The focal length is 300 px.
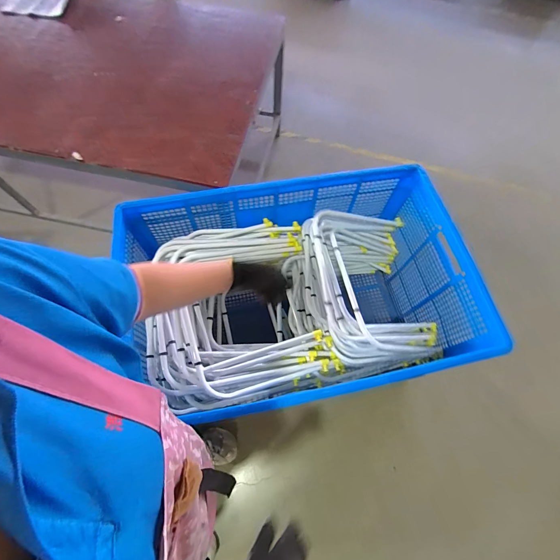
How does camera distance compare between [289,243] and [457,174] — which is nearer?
[289,243]

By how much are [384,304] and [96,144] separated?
54.74 inches

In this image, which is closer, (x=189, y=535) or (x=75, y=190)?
(x=189, y=535)

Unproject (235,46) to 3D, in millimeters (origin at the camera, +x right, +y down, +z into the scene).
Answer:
(-213, -1111, 1431)

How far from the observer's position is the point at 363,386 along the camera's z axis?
726mm

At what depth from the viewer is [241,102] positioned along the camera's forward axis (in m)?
1.167

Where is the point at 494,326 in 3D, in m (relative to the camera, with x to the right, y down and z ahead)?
(0.621, 0.135, 0.854)

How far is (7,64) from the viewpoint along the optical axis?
4.043ft

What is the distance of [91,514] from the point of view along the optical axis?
176mm

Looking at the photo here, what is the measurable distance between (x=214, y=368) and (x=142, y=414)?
639 millimetres

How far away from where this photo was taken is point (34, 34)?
49.75 inches

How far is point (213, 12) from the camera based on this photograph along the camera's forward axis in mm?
1419

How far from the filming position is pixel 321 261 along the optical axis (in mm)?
1000

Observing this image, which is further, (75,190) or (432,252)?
(75,190)

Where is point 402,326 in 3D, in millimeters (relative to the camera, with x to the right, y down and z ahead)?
(421, 159, 1007)

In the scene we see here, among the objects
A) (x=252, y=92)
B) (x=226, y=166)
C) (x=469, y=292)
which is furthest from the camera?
(x=252, y=92)

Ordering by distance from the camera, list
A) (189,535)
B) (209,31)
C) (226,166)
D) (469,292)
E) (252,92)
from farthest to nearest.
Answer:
1. (209,31)
2. (252,92)
3. (226,166)
4. (469,292)
5. (189,535)

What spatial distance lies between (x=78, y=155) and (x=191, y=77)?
0.516 m

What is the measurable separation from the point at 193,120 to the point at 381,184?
2.425ft

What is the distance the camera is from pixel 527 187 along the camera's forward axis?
5.553 ft

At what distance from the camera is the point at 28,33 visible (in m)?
1.267

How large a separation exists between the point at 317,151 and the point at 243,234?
1.097 meters

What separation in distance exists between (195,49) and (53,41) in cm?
58.5
